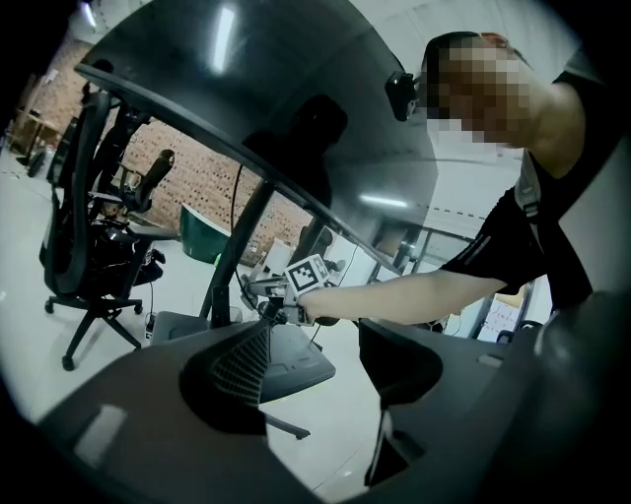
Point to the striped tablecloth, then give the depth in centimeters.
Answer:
I'd need a view that shows the striped tablecloth, and this one doesn't.
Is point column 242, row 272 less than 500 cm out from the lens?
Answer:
Yes.
